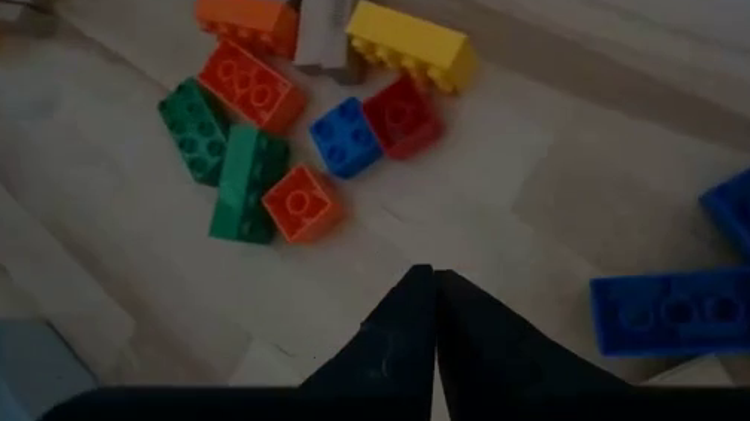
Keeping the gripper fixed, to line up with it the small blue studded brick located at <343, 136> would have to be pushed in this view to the right.
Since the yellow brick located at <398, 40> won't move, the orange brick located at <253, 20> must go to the right in the image to meet it.
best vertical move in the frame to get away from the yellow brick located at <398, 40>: down
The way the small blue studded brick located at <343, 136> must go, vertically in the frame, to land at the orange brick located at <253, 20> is up.
